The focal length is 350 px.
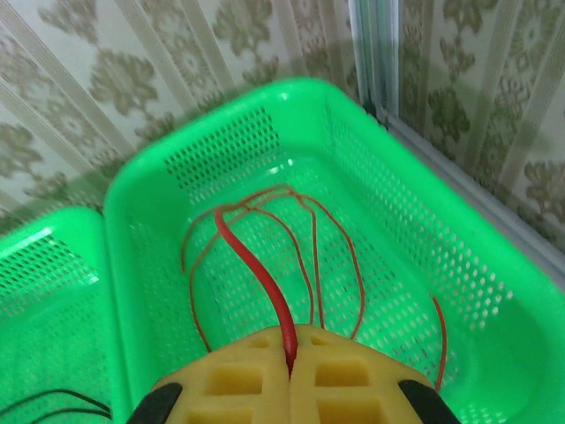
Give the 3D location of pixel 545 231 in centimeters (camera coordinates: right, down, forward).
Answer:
(26.5, 2.0, 34.7)

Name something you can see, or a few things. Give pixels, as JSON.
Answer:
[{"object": "red cable", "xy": [257, 275]}]

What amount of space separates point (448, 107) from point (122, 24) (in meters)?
0.351

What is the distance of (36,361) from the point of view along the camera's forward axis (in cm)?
37.1

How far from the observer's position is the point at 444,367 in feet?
0.893

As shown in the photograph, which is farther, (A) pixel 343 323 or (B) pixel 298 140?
(B) pixel 298 140

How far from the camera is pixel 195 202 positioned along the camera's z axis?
42.5cm

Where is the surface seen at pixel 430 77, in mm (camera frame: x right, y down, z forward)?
(167, -155, 394)

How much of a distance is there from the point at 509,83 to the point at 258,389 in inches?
13.38

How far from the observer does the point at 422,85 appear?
16.35 inches

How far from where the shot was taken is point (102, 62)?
33.3 centimetres

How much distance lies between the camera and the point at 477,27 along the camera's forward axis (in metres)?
0.301

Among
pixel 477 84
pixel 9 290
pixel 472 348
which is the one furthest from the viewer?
pixel 9 290

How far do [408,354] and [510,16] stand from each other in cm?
28.3

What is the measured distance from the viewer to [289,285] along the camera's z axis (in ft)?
1.136

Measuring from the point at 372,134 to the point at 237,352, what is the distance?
267 mm

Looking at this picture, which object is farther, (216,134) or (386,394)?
(216,134)

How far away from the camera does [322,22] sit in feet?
1.316
